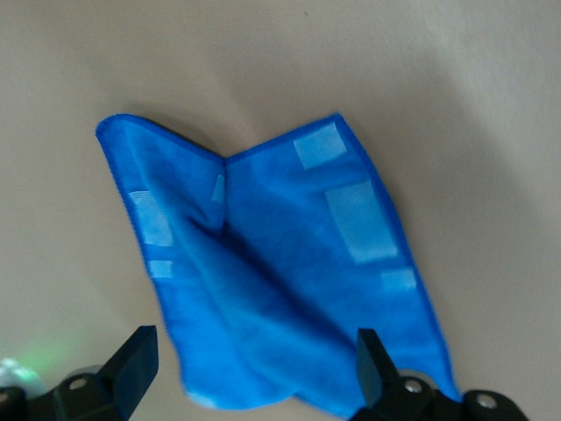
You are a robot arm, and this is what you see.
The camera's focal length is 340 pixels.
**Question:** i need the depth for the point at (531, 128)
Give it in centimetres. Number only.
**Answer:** 17.7

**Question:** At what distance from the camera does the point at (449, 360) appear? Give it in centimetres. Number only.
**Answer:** 23.6

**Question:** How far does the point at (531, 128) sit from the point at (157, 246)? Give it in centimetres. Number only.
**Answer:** 27.3

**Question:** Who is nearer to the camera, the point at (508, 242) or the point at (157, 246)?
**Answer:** point at (508, 242)

